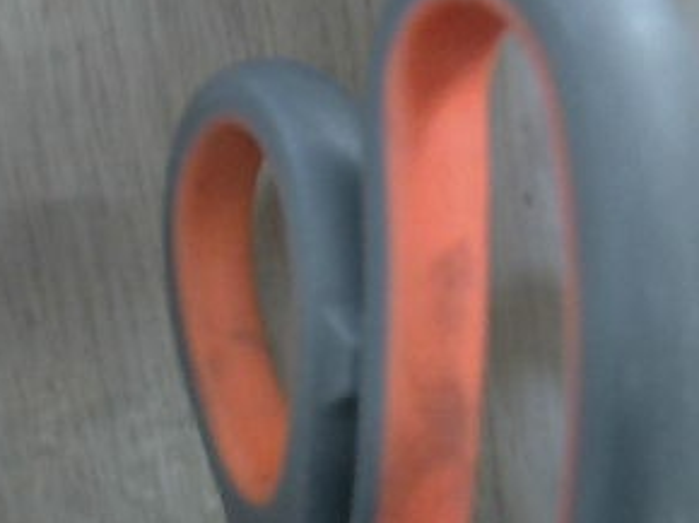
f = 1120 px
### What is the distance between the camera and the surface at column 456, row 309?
Around 0.087m.

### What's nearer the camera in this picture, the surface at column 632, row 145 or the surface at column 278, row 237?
The surface at column 632, row 145.

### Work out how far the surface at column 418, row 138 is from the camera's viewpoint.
Around 0.086m.

